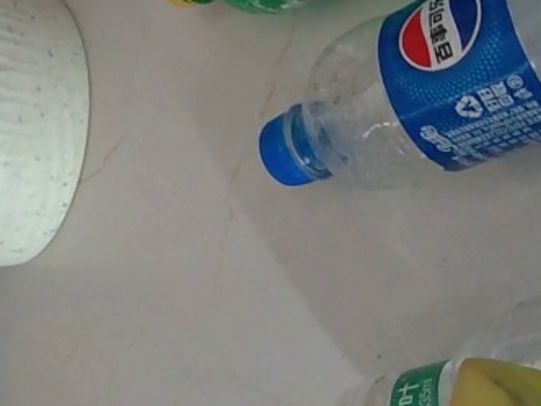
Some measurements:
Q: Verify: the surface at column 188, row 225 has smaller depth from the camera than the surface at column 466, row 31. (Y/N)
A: N
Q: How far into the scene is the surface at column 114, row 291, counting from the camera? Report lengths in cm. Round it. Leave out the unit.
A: 39
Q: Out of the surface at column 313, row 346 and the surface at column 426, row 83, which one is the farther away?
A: surface at column 313, row 346
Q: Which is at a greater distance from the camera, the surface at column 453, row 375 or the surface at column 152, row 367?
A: surface at column 152, row 367
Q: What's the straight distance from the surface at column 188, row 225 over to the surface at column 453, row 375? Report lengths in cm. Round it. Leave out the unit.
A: 18
